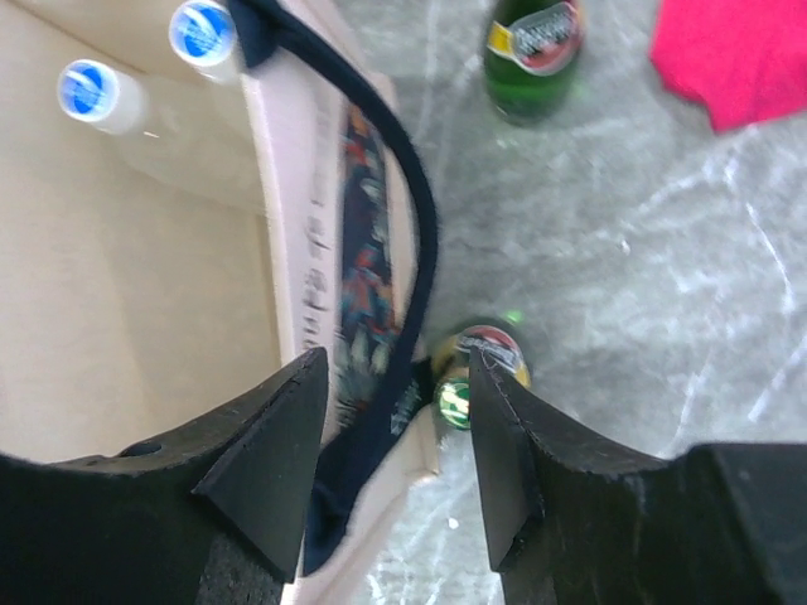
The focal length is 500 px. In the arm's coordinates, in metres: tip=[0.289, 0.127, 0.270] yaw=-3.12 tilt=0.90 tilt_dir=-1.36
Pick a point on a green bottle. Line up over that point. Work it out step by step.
Green bottle: at (494, 334)
Going straight down, the gripper lands at: (465, 331)
Gap right in the picture ≈ 0.017 m
Gap up in the picture ≈ -0.002 m
Picture right, in the arm's axes = (cos(yaw), sin(yaw)) = (cos(-3.12), sin(-3.12)) = (-1.000, -0.022)
Picture up, in the arm's axes = (-sin(yaw), cos(yaw)) = (0.022, -1.000)
Move = gap right × picture right + gap up × picture up = 0.017 × (-1.000, -0.022) + (-0.002) × (0.022, -1.000) = (-0.017, 0.002) m
Target = tip + move = (0.289, 0.127) + (-0.017, 0.002) = (0.272, 0.129) m
Length of the move = √((-0.017)² + 0.002²) = 0.017 m
Already lined up (within 0.02 m)? 0.017 < 0.02, so yes
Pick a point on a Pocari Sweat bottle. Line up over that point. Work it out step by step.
Pocari Sweat bottle: at (203, 40)
Going straight down, the gripper lands at: (465, 331)
Gap right in the picture ≈ -0.105 m
Gap up in the picture ≈ 0.136 m
Picture right, in the arm's axes = (cos(yaw), sin(yaw)) = (cos(-3.12), sin(-3.12)) = (-1.000, -0.022)
Picture up, in the arm's axes = (-sin(yaw), cos(yaw)) = (0.022, -1.000)
Move = gap right × picture right + gap up × picture up = -0.105 × (-1.000, -0.022) + 0.136 × (0.022, -1.000) = (0.108, -0.134) m
Target = tip + move = (0.289, 0.127) + (0.108, -0.134) = (0.397, -0.007) m
Length of the move = √(0.108² + (-0.134)²) = 0.172 m
Already lined up (within 0.02 m)? 0.172 ≥ 0.02, so no
